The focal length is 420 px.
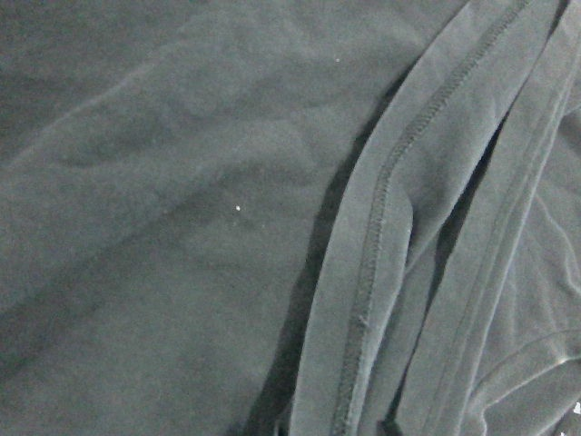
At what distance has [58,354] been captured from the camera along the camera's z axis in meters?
0.135

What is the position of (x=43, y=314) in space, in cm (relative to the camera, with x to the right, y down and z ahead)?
(-7.9, 3.1, 13.3)

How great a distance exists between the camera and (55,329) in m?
0.135

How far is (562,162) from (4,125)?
0.832ft

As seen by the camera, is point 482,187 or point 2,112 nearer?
point 2,112

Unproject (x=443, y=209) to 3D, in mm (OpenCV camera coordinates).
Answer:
(71, -3, 196)

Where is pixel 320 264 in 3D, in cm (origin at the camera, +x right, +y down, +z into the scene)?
(1.2, 2.0, 17.1)

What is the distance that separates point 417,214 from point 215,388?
4.43 inches

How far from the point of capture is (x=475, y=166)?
203 millimetres

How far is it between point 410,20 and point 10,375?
8.11 inches

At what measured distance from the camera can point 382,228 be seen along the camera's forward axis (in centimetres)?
18.2

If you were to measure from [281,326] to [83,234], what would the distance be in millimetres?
79

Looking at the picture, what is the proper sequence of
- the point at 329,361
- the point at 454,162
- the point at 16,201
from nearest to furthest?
1. the point at 16,201
2. the point at 329,361
3. the point at 454,162

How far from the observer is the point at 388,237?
0.183 metres

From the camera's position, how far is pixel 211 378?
0.506 ft

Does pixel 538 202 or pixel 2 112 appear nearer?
pixel 2 112

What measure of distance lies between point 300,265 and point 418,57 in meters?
0.110

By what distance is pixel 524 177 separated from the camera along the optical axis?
215 mm

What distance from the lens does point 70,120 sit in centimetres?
13.7

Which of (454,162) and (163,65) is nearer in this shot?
(163,65)

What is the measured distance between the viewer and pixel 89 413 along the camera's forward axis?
0.138 m

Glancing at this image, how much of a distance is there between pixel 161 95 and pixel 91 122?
0.081 feet

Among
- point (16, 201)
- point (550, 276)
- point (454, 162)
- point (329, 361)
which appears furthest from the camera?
point (550, 276)
